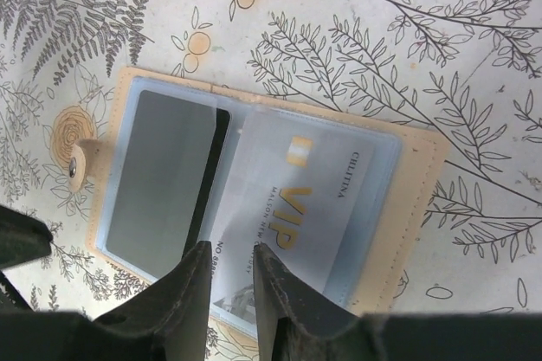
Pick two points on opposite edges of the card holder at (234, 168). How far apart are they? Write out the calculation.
True size ≈ 10.1 cm
Edges: (222, 321), (271, 98)
Apparent size = √((271 - 222)² + (321 - 98)²) = 228 px
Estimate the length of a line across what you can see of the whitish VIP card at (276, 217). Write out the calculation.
True size ≈ 5.4 cm
Edges: (222, 198), (341, 241)
Apparent size = √((341 - 222)² + (241 - 198)²) = 127 px
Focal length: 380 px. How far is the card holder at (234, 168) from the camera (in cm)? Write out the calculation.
Distance = focal length × true size / apparent size = 380 × 10.1 / 228 = 16.8 cm
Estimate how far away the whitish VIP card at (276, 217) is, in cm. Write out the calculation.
Distance = focal length × true size / apparent size = 380 × 5.4 / 127 = 16.2 cm
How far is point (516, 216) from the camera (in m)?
0.12
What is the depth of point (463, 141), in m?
0.13
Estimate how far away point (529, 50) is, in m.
0.12
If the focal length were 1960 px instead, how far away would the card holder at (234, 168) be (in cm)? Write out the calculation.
Distance = focal length × true size / apparent size = 1960 × 10.1 / 228 = 86.8 cm
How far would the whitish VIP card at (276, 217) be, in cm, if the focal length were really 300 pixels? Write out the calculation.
Distance = focal length × true size / apparent size = 300 × 5.4 / 127 = 12.8 cm
